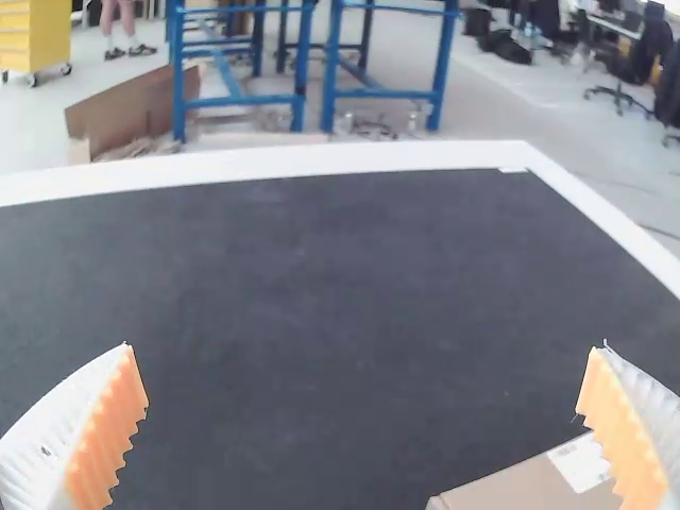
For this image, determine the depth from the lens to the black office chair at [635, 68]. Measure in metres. around 5.273m
